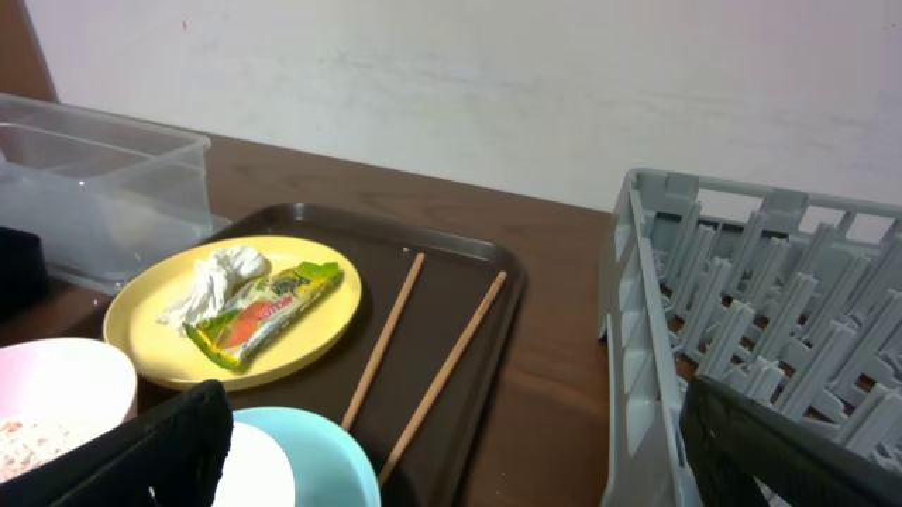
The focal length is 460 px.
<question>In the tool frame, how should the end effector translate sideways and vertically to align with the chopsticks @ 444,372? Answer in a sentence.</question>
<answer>The sideways and vertical offset from the gripper's axis to the chopsticks @ 444,372 is 0.3 cm to the left and 14.1 cm down.</answer>
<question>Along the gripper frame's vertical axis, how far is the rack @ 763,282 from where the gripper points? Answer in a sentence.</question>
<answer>For the arm to point straight at the rack @ 763,282, its up/down shift in the end effector's frame is 11.5 cm down.</answer>
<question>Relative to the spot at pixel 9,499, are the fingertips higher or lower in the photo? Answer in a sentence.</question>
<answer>In the photo, the fingertips appear higher than the spot at pixel 9,499.</answer>
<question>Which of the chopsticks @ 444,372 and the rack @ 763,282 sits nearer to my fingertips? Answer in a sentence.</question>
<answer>Between the chopsticks @ 444,372 and the rack @ 763,282, my fingertips are closest to the chopsticks.</answer>
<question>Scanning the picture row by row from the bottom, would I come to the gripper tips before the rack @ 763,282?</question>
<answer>Yes.</answer>
